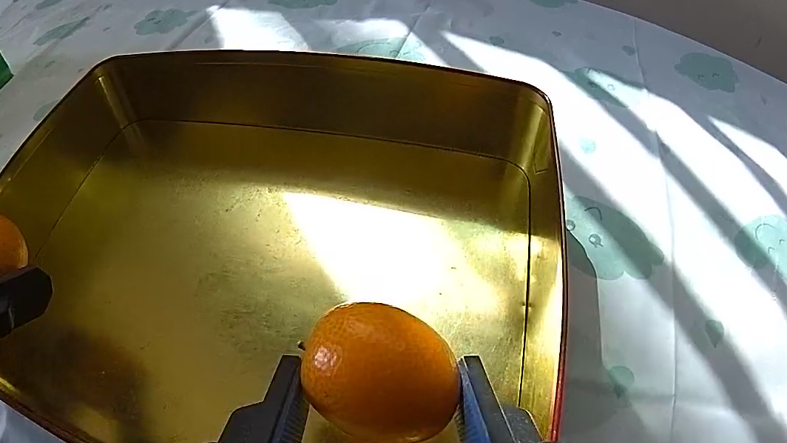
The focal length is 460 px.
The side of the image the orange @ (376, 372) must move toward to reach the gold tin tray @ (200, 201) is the left.
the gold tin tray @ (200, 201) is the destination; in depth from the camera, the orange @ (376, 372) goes farther
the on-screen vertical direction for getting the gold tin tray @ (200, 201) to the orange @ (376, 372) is down
